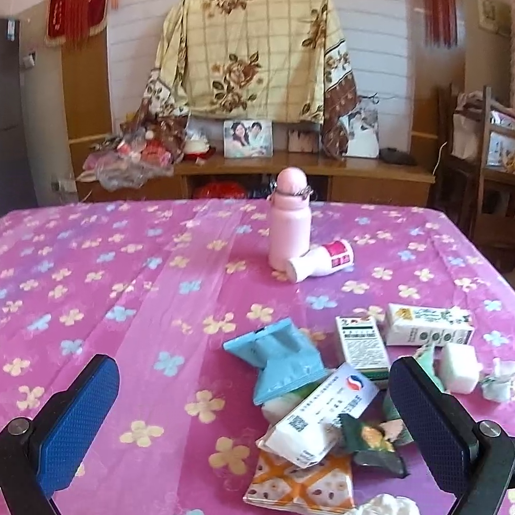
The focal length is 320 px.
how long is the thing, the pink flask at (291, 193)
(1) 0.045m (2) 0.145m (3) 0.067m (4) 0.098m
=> 2
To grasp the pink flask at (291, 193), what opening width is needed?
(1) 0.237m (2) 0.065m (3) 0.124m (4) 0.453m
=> 2
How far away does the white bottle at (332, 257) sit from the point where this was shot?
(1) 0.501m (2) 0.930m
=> 1
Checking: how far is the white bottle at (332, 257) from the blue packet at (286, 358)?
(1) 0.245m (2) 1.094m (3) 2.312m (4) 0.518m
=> 1
